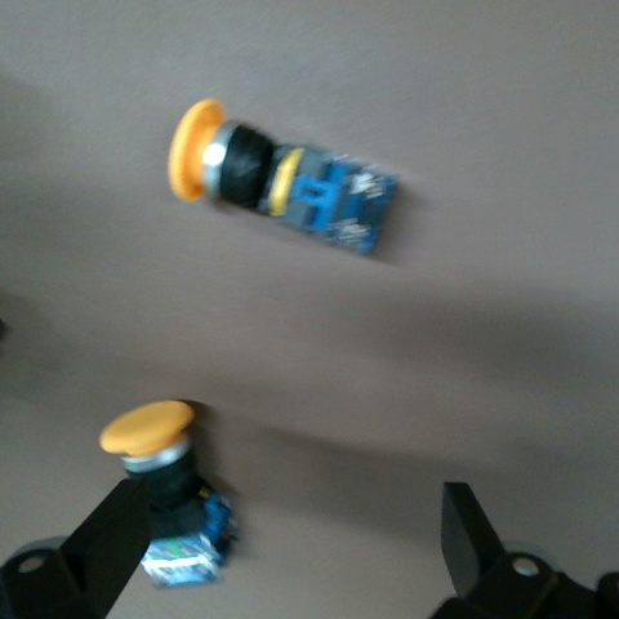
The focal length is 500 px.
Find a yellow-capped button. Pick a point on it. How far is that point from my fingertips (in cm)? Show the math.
Where the fingertips would meet: at (300, 493), depth ~ 16.4 cm
Yellow-capped button: at (151, 428), depth ~ 21.2 cm
Ahead = object depth - fingertip depth = 21.2 - 16.4 = 4.8 cm
Right of the fingertips ~ -6.7 cm
Down from the fingertips ~ -1.0 cm
Total distance = sqrt(ahead**2 + right**2 + down**2) = sqrt(4.8**2 + (-6.7)**2 + (-1.0)**2) = 8.3 cm
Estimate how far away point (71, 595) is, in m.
0.096
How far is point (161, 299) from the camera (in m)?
0.225
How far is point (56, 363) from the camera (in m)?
0.238
